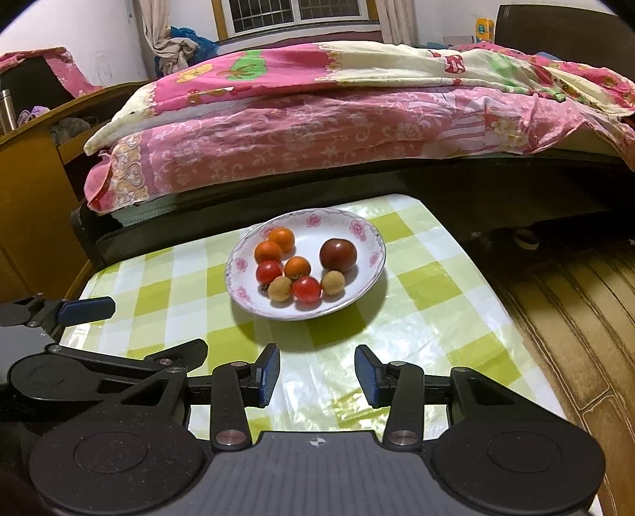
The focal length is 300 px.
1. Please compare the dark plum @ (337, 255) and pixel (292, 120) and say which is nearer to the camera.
dark plum @ (337, 255)
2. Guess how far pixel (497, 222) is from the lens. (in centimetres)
49.6
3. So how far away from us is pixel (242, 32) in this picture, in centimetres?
195.8
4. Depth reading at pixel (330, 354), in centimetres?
26.7
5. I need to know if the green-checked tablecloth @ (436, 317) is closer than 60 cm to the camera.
yep
